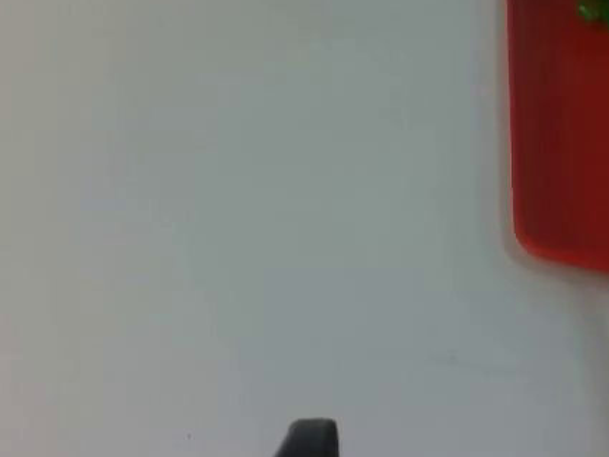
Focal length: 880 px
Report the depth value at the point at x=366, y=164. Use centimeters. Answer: Approximately 55 cm
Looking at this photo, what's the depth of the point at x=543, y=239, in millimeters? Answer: Approximately 486 mm
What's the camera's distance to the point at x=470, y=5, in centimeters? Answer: Approximately 65 cm
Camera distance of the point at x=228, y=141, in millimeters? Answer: Approximately 577 mm
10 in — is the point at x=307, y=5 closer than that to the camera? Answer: No
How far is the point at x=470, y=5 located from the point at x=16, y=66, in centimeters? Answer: Approximately 33 cm
